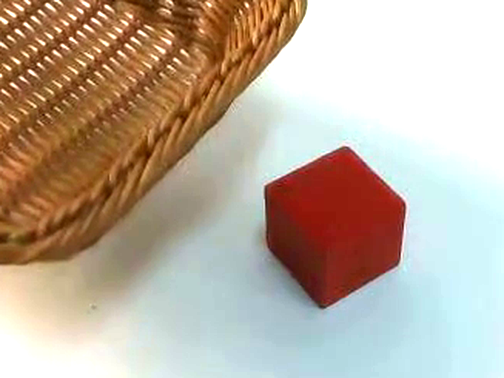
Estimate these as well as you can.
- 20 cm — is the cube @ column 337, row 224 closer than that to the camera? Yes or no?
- no
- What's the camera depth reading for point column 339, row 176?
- 45.7 cm
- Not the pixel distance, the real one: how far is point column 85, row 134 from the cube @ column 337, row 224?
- 15.1 cm
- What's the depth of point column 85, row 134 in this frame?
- 50.5 cm
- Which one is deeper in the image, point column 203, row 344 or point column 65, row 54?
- point column 65, row 54
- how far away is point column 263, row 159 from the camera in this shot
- 53.7 cm
